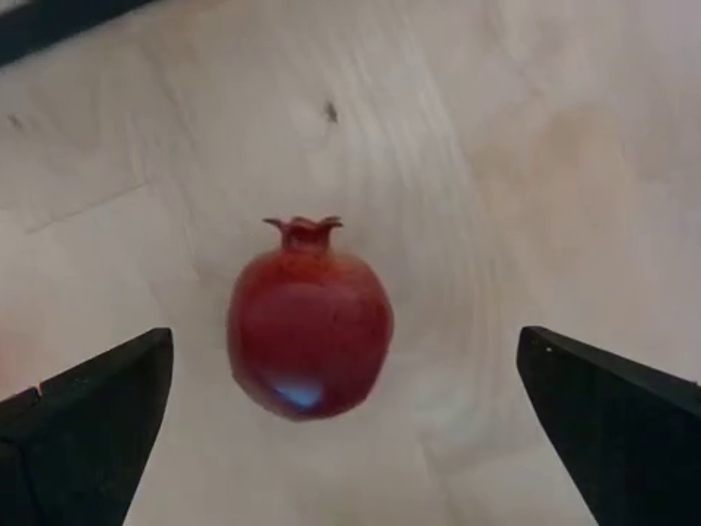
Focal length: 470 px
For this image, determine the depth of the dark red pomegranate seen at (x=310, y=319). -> 113 millimetres
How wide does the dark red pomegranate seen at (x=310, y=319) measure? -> 42 millimetres
